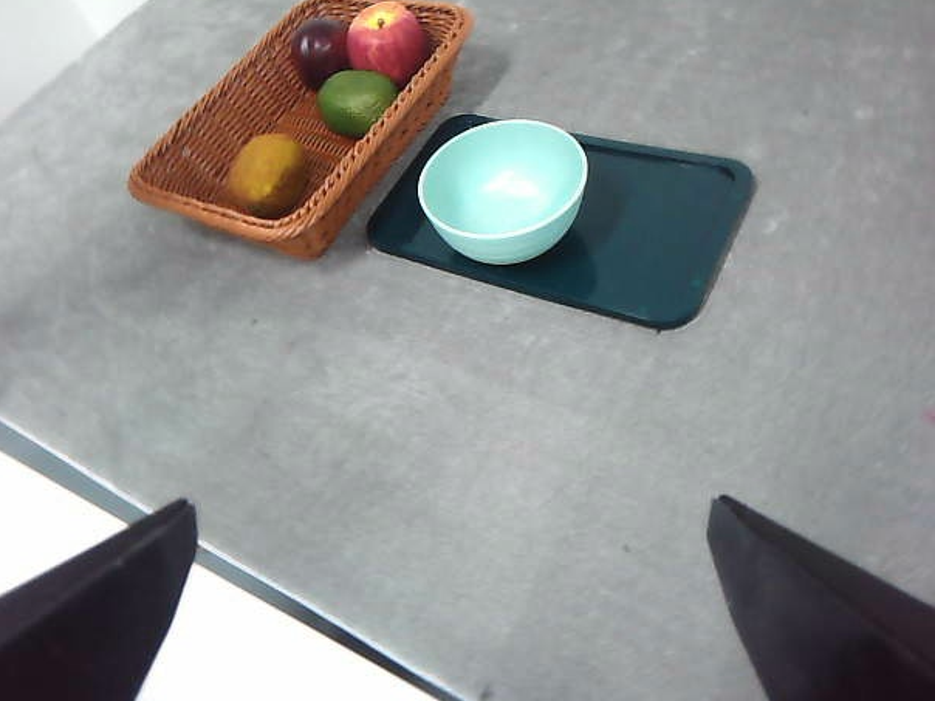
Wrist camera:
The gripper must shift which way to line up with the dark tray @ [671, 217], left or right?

Right.

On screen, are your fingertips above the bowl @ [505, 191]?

No.

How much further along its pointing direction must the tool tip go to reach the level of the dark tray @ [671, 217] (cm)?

Approximately 40.6 centimetres.

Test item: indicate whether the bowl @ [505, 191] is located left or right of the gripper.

Right.

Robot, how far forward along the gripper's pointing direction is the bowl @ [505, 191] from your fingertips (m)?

Approximately 0.446 metres.

